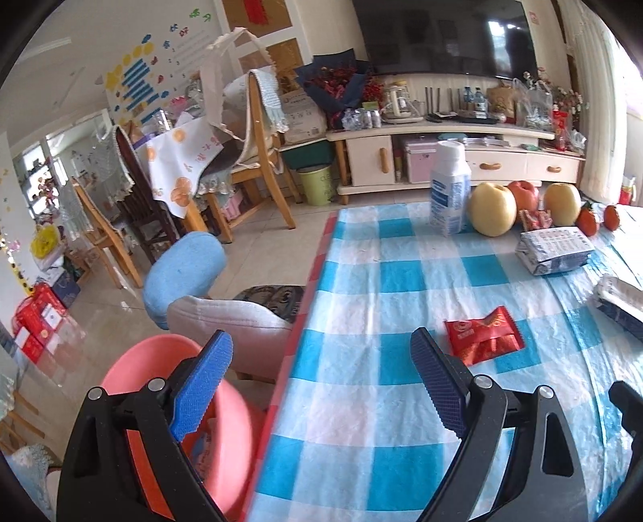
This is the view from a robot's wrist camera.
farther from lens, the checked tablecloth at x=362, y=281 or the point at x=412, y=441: the checked tablecloth at x=362, y=281
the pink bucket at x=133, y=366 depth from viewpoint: 21.2 centimetres
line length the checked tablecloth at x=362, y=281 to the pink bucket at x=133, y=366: 30.6 centimetres
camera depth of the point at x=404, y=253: 32.6 centimetres
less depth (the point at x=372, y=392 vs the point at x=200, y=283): the point at x=372, y=392
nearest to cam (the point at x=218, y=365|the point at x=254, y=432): the point at x=218, y=365
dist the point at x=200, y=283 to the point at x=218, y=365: 48.3 centimetres
